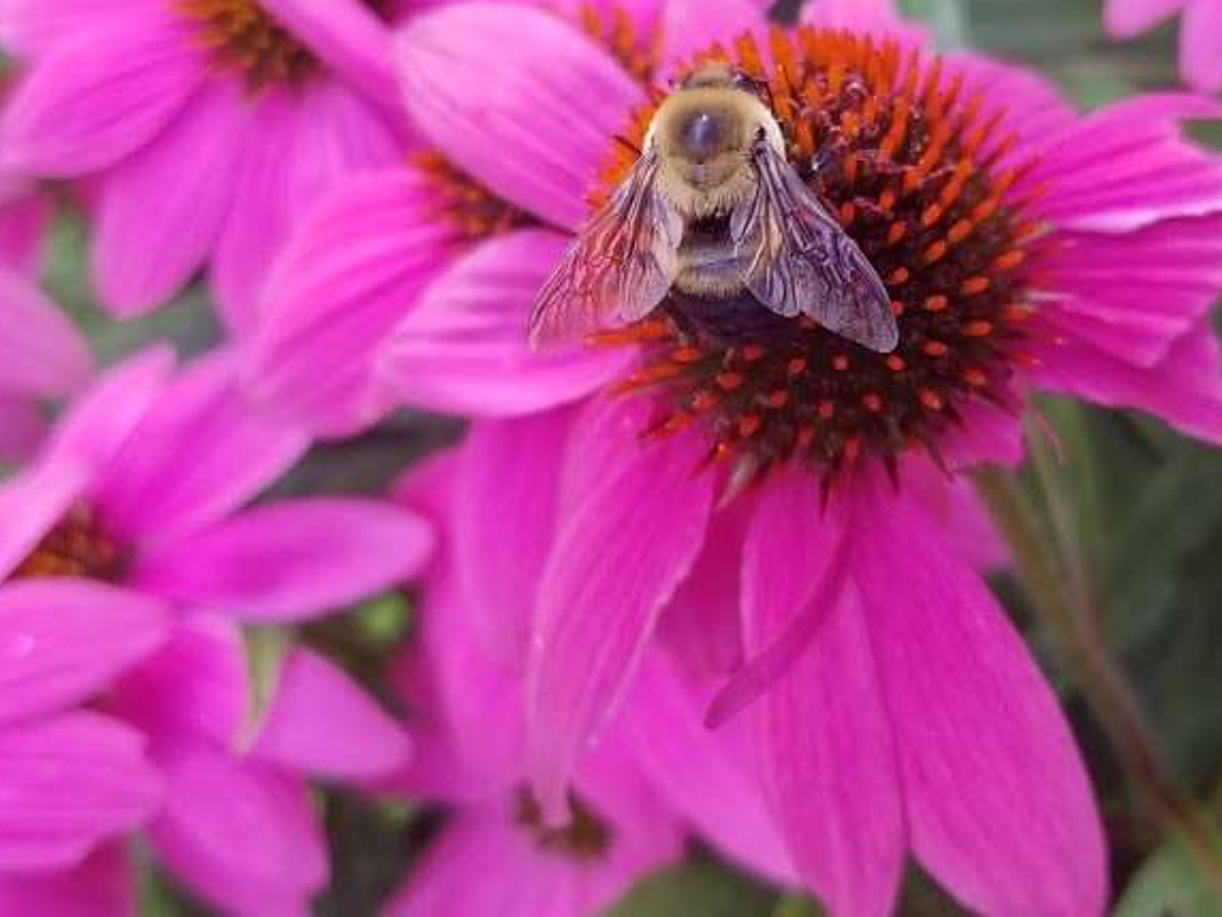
Q: The bee at pixel (716, 231) closer than 12 cm to the lens?
A: no
Q: How much distance separates the camera from the pink coneflower at pixel (246, 1)? (in cm)
A: 27.0
Q: Estimate, in the real 3D scene, the distance from the bee at pixel (716, 231) to the magenta petal at pixel (823, 721). (in cm)
A: 3.8
Q: What's the length of the vector from point (507, 351) to the orange spiky disc floret at pixel (909, 234)? (in cm)
A: 3.5
Q: Checking: how far is the pink coneflower at pixel (246, 1) from the narrow pink petal at pixel (607, 580)? (in cm)
A: 8.7
Q: What distance is point (1000, 663) from the camera at? (in cm)
A: 21.0
Q: Depth reading at the narrow pink petal at pixel (607, 580)? (in cm)
A: 21.0
